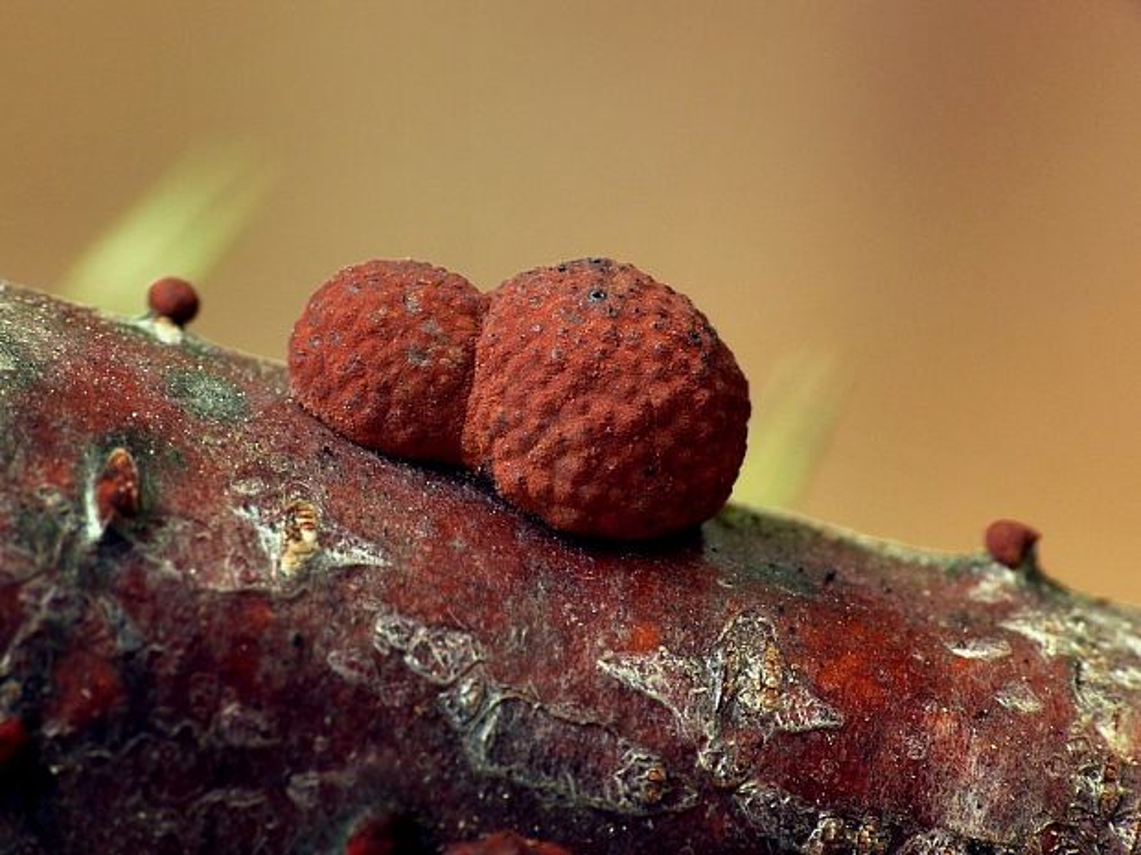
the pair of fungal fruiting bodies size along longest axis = 1.3cm.
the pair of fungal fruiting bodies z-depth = 4.8cm.
